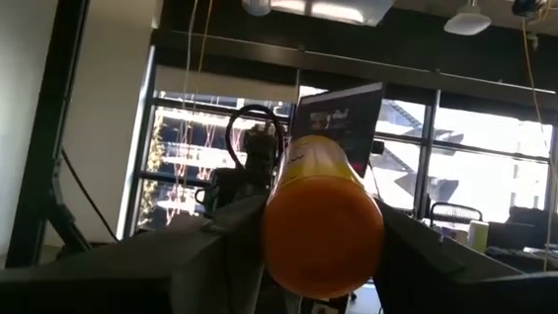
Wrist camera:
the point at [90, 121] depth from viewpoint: 3.13 m.
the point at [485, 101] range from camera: 3.49 m.
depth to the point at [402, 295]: 0.07 m.
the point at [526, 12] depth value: 2.63 m.
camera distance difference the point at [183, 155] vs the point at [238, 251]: 3.41 m.
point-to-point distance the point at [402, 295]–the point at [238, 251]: 0.04 m.
